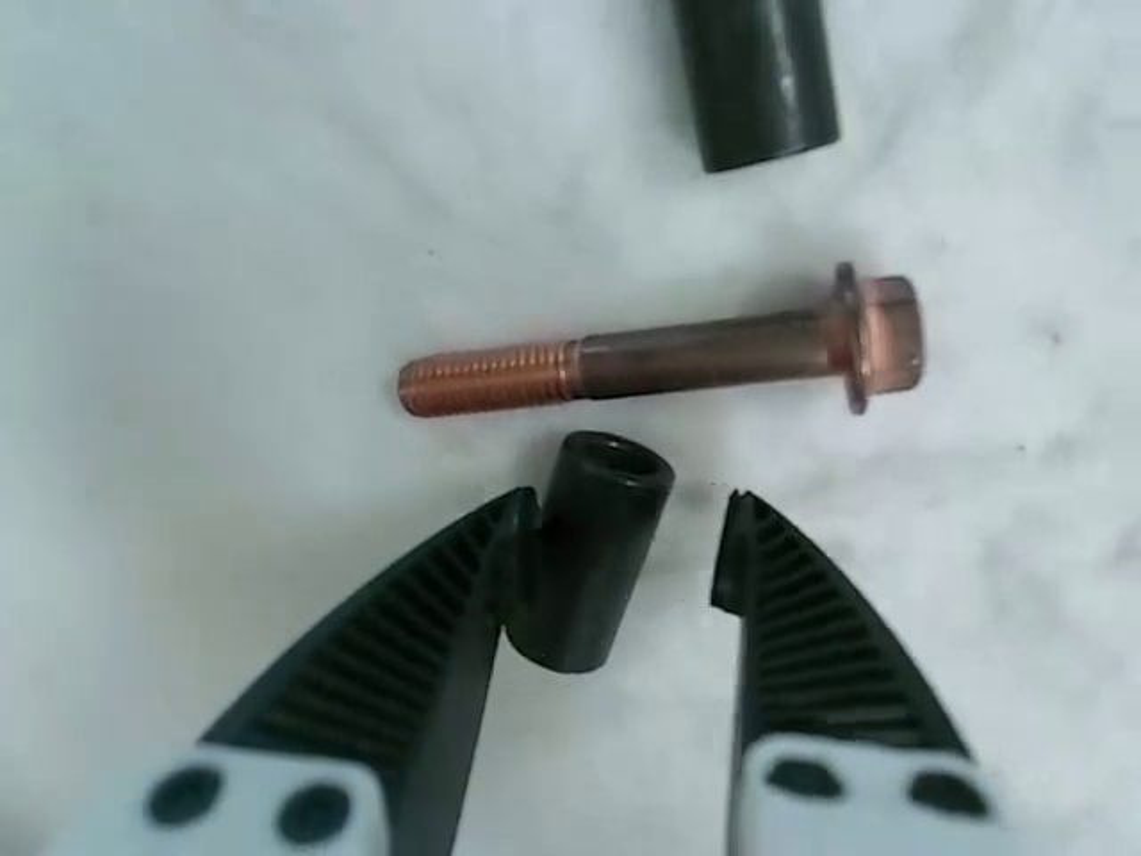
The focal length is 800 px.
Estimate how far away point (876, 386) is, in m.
0.11
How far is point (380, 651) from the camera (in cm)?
9.9
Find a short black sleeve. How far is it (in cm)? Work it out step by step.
Pixel: (589, 571)
Opposite edges: (540, 666), (627, 439)
Apparent span = √((627 − 540)² + (666 − 439)²) = 243 px
True span ≈ 3.9 cm
Distance = focal length × true span ÷ apparent span = 800 × 3.9 ÷ 243 = 12.8 cm
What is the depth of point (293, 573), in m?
0.15
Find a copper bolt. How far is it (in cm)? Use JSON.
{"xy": [660, 357], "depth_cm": 12.1}
